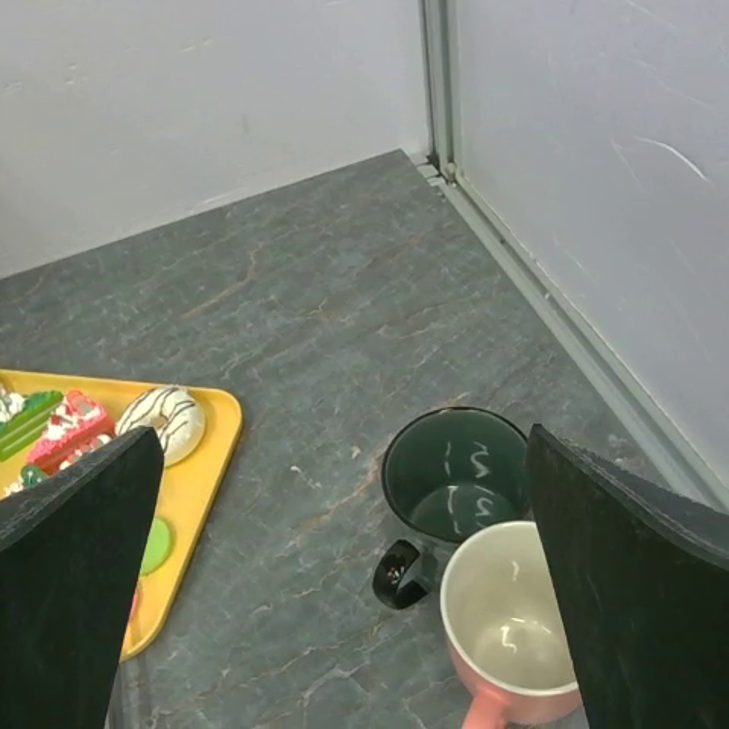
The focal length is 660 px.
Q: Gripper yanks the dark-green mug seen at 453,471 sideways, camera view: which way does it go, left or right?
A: left
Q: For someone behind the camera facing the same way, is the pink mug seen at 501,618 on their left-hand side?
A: no
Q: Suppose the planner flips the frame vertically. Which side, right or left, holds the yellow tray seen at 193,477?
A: left
